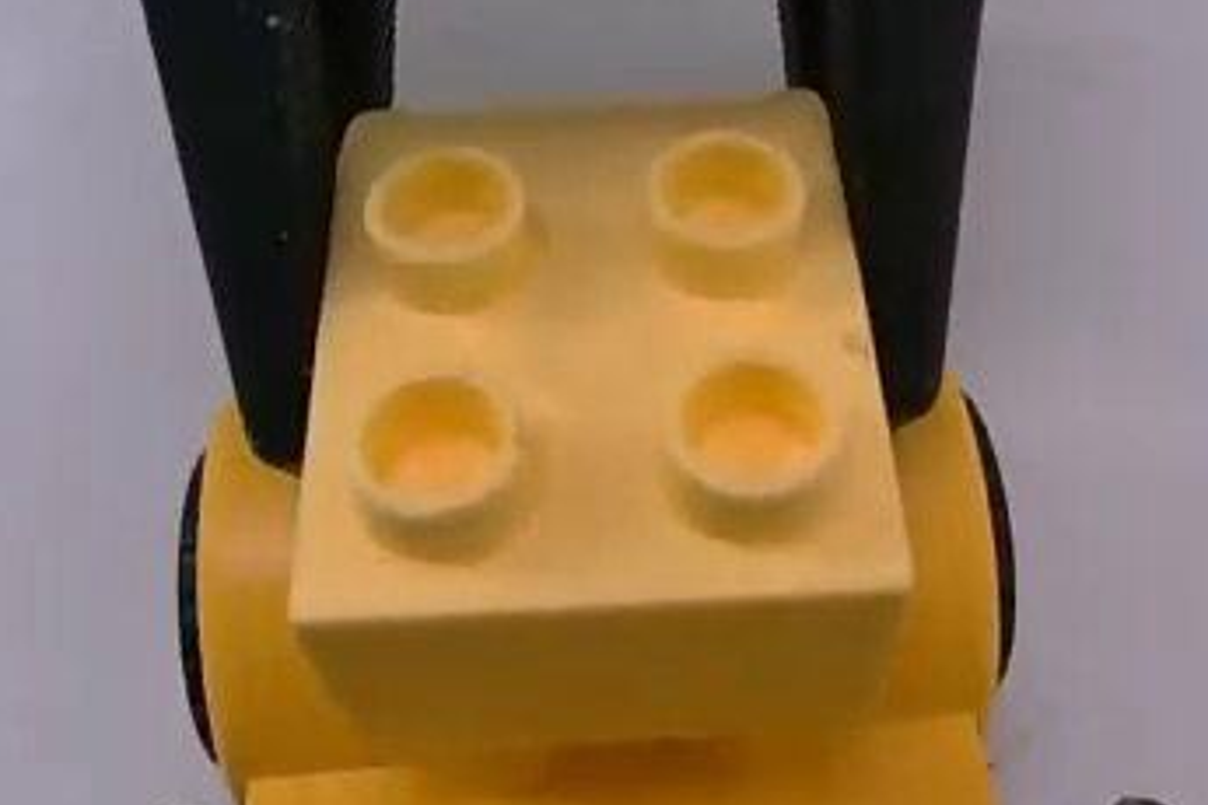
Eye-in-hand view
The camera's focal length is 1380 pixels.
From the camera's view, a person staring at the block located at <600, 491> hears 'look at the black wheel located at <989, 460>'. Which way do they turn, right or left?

Right.

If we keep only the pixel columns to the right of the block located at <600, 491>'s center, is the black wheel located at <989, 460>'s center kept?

Yes.

